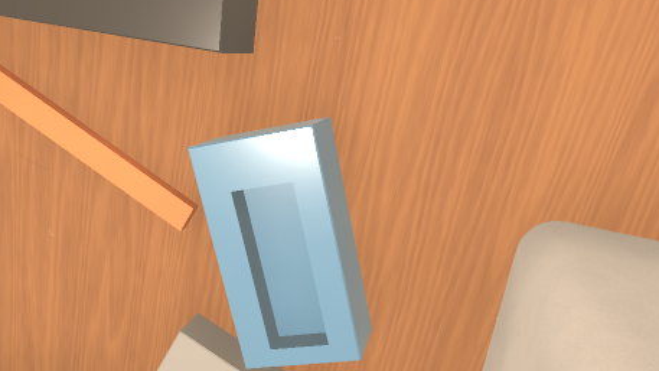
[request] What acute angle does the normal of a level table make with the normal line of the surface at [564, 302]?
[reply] around 90°
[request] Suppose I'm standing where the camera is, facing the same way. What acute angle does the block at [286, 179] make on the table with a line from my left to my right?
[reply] around 78°
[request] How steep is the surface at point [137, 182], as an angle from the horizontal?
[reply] around 0°
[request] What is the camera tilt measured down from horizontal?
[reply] around 72°
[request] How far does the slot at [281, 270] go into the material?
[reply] around 10 millimetres
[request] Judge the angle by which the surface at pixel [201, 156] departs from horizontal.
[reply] around 0°
